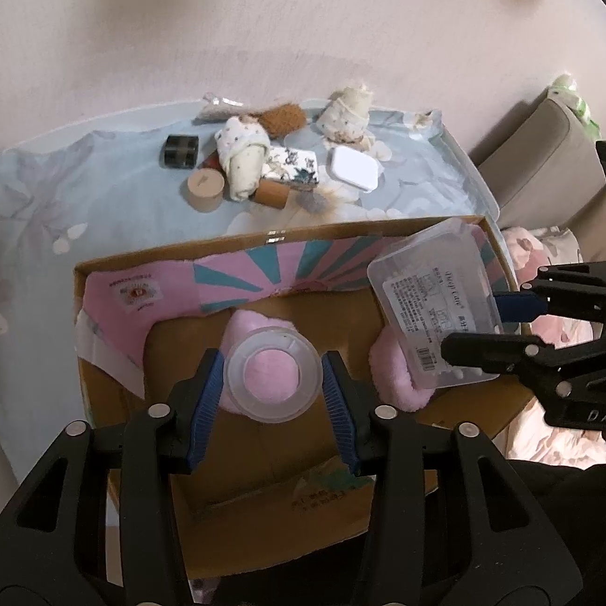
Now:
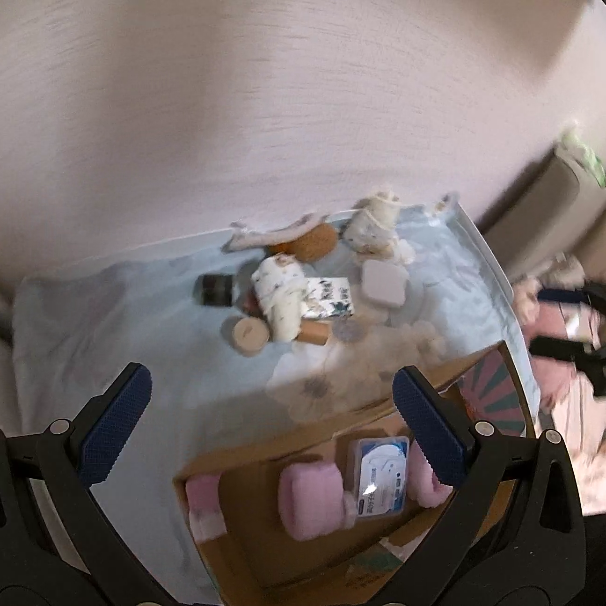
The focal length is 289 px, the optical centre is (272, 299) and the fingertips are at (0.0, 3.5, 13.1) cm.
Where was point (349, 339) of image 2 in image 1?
[314, 210]
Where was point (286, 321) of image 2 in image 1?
[242, 170]
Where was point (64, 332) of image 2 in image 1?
[30, 194]
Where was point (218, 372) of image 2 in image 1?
[169, 225]
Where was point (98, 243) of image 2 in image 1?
[75, 110]
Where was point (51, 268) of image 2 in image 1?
[29, 138]
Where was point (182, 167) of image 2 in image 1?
[158, 33]
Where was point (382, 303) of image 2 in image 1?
[352, 183]
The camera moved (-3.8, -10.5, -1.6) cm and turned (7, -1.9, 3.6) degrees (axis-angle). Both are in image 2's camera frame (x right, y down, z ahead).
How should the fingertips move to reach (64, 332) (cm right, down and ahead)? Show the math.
In image 1: (30, 194)
Lens distortion: too large to triangulate
Estimated depth ~ 24.8 cm
Right of the camera ~ -22.3 cm
Down from the camera ~ 3.5 cm
From the fingertips = (right, down, depth) - fingertips = (-22.3, 3.5, 24.8) - (0.0, 3.5, 13.1) = (-22.3, 0.0, 11.7) cm
Between the fingers? no
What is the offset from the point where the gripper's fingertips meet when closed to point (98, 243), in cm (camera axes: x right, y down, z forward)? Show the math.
In image 1: (75, 110)
Lens distortion: too large to triangulate
Estimated depth ~ 24.1 cm
Right of the camera ~ -17.1 cm
Down from the camera ~ -5.5 cm
From the fingertips = (right, down, depth) - fingertips = (-17.1, -5.5, 24.1) - (0.0, 3.5, 13.1) = (-17.1, -9.0, 11.0) cm
Between the fingers? no
